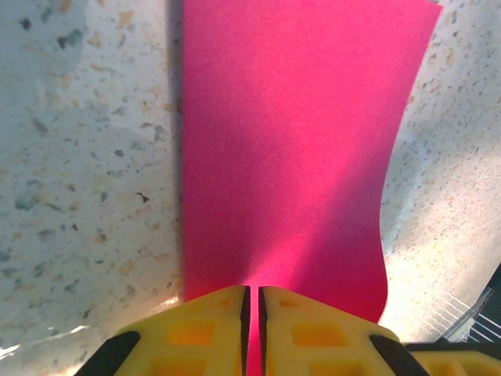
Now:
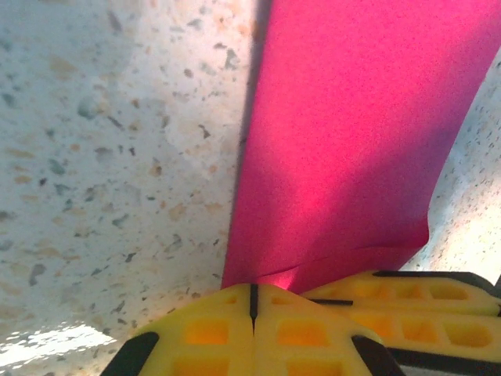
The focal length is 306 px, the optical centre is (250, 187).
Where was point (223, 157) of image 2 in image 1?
[165, 214]
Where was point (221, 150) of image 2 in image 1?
[162, 209]
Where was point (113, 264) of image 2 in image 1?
[70, 322]
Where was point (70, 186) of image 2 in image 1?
[17, 268]
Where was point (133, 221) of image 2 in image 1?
[85, 283]
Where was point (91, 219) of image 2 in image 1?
[43, 290]
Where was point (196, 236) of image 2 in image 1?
[149, 283]
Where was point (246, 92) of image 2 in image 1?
[179, 156]
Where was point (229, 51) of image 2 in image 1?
[157, 127]
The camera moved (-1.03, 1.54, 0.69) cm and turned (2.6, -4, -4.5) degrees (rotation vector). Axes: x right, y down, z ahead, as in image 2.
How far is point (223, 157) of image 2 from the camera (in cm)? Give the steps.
Match in image 1: (165, 214)
Lens distortion: small
Corrected for the turn = (165, 214) rotated by (-2.6, 4, 4.5) degrees = (185, 222)
Shift in y = 222 - 157 = 65 px
Pixels from centre = 222 - 187 = 35 px
Depth = (focal length * move down - pixels from centre * move ahead) / shift = (306 * 1.54 - 35 * 0.69) / 65 = (471.24 - 24.15) / 65 = 447.09 / 65 = 6.9 cm
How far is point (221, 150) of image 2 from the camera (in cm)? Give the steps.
Match in image 1: (162, 209)
Lens distortion: small
Corrected for the turn = (162, 209) rotated by (-2.6, 4, 4.5) degrees = (182, 216)
Shift in y = 216 - 150 = 66 px
Pixels from centre = 216 - 187 = 29 px
Depth = (focal length * move down - pixels from centre * move ahead) / shift = (306 * 1.54 - 29 * 0.69) / 66 = (471.24 - 20.01) / 66 = 451.23 / 66 = 6.8 cm
